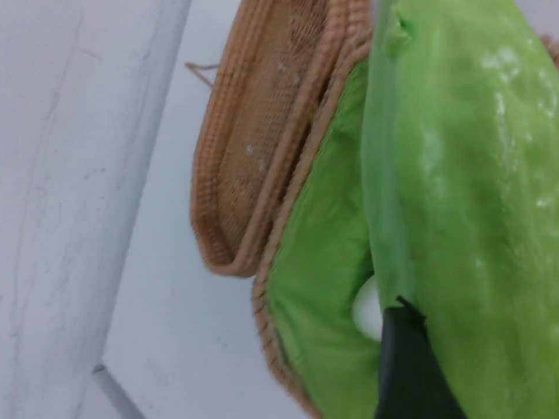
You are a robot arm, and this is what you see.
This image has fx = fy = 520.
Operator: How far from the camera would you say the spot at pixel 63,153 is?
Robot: 0.570 m
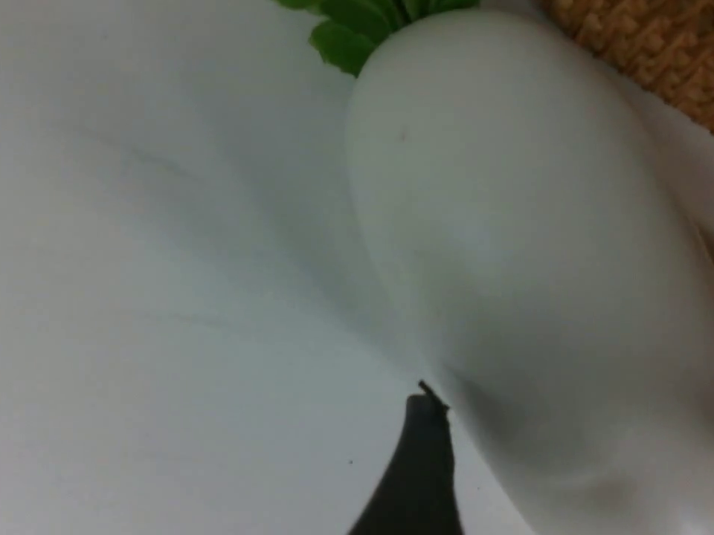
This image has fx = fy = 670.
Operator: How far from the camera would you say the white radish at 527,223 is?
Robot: 0.115 m
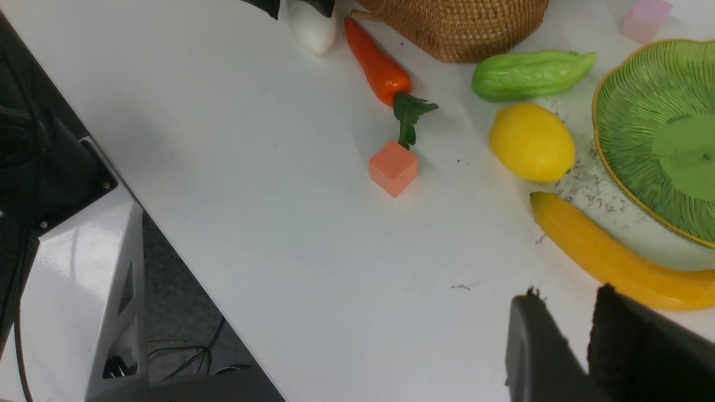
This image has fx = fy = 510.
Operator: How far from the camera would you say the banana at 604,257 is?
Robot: 0.442 m
